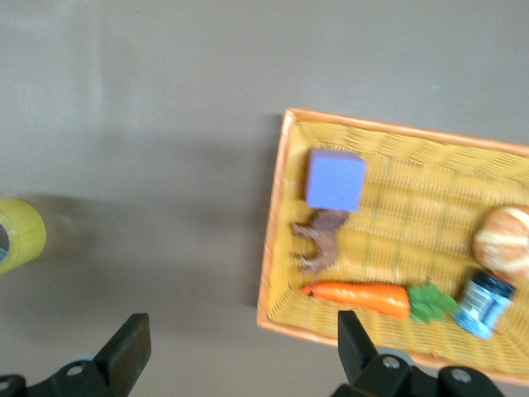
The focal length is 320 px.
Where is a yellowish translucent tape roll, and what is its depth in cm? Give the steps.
Location: (22, 236)
Endpoints: (23, 200), (23, 264)
Apparent size = 264 - 200 = 64 px
True size ≈ 9.6 cm
Depth = focal length * true size / apparent size = 320 * 9.6 / 64 = 48.0 cm
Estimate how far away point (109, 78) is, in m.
0.449
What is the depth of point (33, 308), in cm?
52.4
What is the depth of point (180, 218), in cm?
47.2
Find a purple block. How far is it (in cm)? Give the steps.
Location: (336, 171)
Endpoints: (307, 177), (362, 183)
Apparent size = sqrt((362 - 307)^2 + (183 - 177)^2) = 55 px
True size ≈ 6.4 cm
Depth = focal length * true size / apparent size = 320 * 6.4 / 55 = 37.2 cm
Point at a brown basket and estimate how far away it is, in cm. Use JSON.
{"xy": [432, 186], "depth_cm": 42.2}
